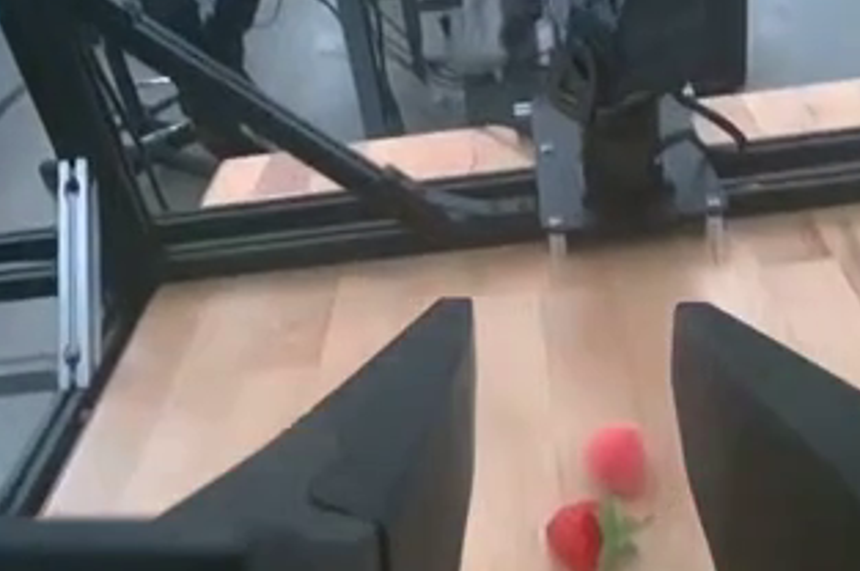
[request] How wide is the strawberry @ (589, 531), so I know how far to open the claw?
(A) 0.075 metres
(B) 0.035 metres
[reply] (B)
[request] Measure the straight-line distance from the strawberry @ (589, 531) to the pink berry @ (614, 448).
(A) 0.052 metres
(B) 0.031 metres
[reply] (A)
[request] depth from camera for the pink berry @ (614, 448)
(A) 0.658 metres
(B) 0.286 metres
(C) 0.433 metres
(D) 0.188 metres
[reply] (C)
